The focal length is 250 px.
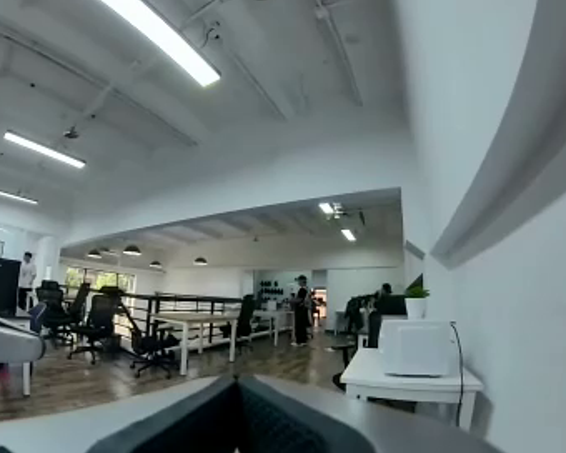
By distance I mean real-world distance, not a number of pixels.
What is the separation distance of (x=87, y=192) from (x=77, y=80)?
3.659 metres

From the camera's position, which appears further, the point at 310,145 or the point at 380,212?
the point at 380,212

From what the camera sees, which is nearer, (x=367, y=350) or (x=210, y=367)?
(x=367, y=350)

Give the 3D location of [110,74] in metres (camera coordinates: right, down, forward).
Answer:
(-1.820, -1.748, 2.176)

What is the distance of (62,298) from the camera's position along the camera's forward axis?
10.526 ft

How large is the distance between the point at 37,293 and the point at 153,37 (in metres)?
4.256

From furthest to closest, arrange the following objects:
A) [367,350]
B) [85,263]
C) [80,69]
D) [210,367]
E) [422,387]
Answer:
[85,263] > [210,367] > [80,69] > [367,350] > [422,387]

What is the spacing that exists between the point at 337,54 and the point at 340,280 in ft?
13.695

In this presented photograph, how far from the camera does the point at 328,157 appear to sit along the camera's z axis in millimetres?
2656

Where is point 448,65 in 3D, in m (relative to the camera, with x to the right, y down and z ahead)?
(0.608, -0.579, 0.776)

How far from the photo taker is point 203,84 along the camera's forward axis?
75.59 inches

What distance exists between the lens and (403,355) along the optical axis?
0.984 meters

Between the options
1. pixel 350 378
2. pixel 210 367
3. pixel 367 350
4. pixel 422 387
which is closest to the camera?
pixel 422 387

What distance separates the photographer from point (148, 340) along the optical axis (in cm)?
260.1

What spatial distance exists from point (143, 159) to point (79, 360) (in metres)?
3.519

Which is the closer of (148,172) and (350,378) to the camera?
(350,378)

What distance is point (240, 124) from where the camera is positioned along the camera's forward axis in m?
3.299

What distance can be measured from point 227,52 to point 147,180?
109.63 inches

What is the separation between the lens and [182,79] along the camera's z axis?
2.478m

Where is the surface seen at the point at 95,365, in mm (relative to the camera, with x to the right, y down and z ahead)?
(-2358, 1770, 2371)

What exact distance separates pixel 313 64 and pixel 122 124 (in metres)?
2.829

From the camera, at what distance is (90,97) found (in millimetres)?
2545

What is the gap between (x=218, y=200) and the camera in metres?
3.156
